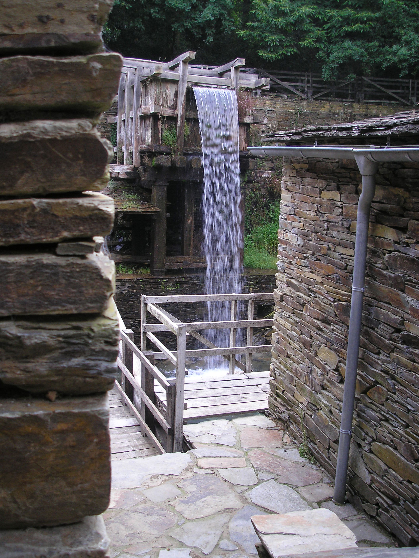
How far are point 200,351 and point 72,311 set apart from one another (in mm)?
4807

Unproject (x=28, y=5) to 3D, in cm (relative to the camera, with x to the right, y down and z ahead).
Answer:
(-40, -61, 111)

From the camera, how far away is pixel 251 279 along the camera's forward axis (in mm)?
13047

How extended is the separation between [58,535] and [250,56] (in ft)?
68.5

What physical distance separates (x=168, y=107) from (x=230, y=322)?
21.8 ft

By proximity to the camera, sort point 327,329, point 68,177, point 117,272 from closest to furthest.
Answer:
point 68,177 → point 327,329 → point 117,272

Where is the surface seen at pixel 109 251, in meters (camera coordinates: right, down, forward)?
(-2.54, -0.70, 12.62)

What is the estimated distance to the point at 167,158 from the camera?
36.4 ft

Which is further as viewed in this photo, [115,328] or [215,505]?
[215,505]

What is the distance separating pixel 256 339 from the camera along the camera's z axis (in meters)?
12.4

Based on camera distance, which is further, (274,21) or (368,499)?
(274,21)

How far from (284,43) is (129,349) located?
1659 cm

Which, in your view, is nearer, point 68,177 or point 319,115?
point 68,177

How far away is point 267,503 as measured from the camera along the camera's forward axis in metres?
3.76

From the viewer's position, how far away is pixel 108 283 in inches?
47.3

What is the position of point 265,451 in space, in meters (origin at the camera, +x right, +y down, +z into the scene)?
(0.52, 1.60, 4.63)

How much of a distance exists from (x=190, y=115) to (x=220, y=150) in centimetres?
114

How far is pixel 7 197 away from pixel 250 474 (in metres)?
3.59

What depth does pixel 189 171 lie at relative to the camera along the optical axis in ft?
38.6

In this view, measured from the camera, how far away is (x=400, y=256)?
3.44m

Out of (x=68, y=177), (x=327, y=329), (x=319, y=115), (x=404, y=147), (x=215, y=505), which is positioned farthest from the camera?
(x=319, y=115)

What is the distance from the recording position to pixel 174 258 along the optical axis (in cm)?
1235

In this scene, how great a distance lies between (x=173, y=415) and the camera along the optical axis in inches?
186
